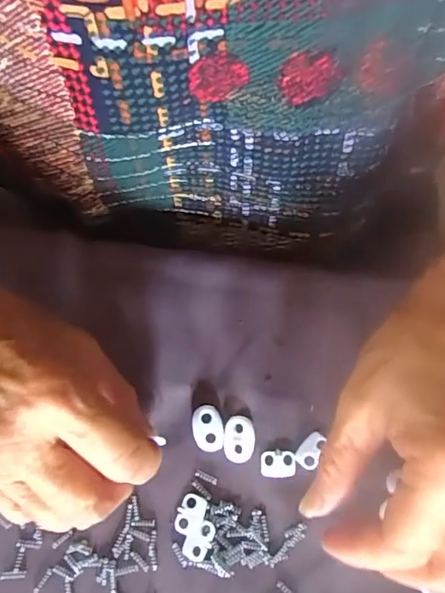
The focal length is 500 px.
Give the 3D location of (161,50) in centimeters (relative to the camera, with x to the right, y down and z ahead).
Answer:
(-2.4, -9.4, 19.3)

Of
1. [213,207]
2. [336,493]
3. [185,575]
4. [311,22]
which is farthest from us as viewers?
[213,207]

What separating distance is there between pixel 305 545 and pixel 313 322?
11.2 cm

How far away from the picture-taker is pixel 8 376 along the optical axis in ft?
0.611

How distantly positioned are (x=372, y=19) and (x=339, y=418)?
6.26 inches

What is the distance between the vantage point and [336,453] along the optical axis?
21.2 centimetres

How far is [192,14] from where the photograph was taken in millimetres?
181

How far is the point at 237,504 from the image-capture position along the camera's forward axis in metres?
0.249

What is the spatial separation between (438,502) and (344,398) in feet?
0.176

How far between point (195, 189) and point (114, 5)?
119 millimetres

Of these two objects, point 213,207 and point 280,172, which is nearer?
point 280,172

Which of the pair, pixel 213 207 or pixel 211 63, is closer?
pixel 211 63

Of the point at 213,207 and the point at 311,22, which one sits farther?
the point at 213,207

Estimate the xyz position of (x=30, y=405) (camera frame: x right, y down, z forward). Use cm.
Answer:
(-7.0, 4.0, 18.1)

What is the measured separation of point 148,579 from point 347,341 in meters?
0.155

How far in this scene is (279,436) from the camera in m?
0.258

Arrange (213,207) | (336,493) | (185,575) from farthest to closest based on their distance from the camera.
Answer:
(213,207), (185,575), (336,493)

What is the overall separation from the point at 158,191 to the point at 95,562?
19.5cm

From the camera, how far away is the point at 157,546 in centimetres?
24.1

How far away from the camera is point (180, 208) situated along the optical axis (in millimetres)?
304

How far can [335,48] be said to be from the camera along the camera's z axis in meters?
0.200

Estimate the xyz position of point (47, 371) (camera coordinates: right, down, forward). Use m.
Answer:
(-0.066, 0.028, 0.187)

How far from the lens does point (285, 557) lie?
242 mm
